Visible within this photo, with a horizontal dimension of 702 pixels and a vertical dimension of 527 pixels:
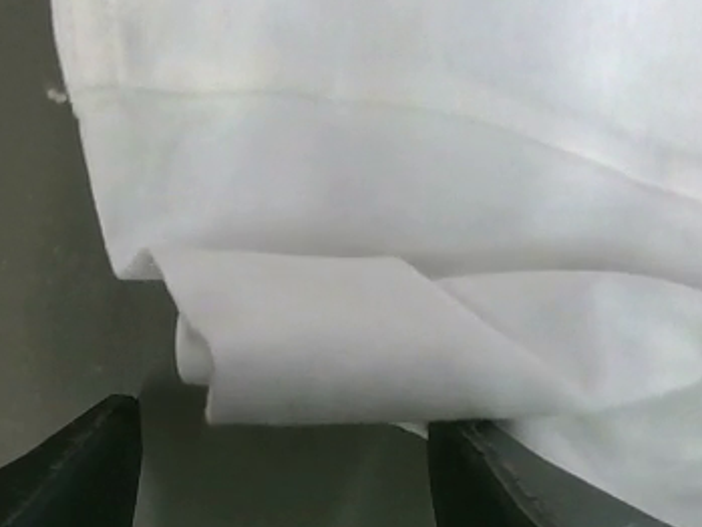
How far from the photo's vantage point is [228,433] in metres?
0.15

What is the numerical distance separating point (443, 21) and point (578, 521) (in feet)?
0.32

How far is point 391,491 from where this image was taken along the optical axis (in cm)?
15.4

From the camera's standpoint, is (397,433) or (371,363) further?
(397,433)

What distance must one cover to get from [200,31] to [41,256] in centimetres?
5.2

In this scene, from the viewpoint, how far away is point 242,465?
0.497 ft

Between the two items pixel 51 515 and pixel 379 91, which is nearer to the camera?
pixel 51 515

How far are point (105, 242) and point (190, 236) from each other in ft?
0.05

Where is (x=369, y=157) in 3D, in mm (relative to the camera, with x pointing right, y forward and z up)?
(3, 150, 20)

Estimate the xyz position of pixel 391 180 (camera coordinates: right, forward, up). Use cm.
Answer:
(0.7, 15.0, 1.5)

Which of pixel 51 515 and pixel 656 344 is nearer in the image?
pixel 51 515

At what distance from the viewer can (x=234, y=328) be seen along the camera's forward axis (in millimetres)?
130

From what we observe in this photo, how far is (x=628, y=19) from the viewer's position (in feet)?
0.49

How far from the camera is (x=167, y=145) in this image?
0.15 m

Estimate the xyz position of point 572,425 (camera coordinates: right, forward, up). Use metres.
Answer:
(0.039, 0.143, -0.029)

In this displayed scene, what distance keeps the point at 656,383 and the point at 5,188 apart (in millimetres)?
126

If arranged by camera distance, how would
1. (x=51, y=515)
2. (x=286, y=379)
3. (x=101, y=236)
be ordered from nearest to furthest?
(x=51, y=515)
(x=286, y=379)
(x=101, y=236)

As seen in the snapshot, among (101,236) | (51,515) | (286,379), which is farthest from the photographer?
(101,236)

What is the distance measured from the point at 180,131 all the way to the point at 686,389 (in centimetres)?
10.3

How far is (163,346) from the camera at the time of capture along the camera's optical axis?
150mm

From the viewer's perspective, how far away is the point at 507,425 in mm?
141

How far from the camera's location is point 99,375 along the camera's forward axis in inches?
5.87

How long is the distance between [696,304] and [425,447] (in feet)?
0.18
